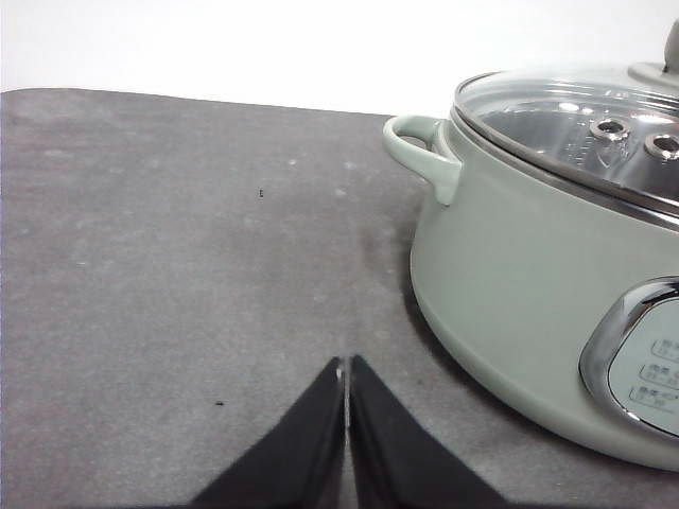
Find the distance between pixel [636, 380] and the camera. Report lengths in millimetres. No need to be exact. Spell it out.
one hundred ninety-four millimetres
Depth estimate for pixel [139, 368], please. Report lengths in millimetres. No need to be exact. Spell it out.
two hundred sixty-eight millimetres
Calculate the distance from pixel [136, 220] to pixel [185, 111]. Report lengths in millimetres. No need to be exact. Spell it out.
two hundred ninety millimetres
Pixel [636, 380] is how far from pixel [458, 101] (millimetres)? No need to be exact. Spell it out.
one hundred sixty-four millimetres
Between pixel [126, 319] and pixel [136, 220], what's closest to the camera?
pixel [126, 319]
